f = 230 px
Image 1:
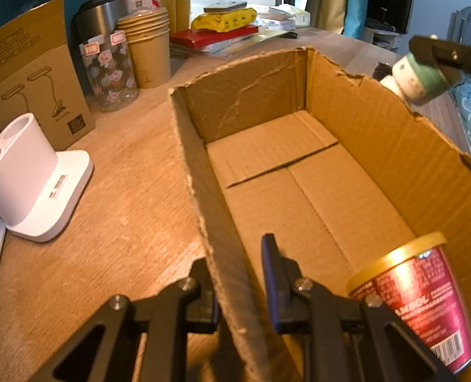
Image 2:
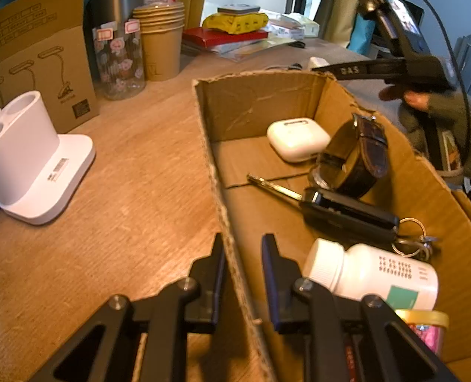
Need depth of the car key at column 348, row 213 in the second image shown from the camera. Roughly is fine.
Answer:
About 120mm
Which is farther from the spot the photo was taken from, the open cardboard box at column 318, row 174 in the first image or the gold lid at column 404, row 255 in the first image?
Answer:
The open cardboard box
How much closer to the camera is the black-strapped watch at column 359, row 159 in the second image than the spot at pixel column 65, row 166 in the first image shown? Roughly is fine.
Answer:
69mm
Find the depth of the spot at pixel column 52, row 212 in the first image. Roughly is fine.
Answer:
About 146mm
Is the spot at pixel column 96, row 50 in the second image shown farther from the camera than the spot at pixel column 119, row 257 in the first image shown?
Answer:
Yes
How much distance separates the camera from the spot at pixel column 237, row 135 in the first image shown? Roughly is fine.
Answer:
About 200mm
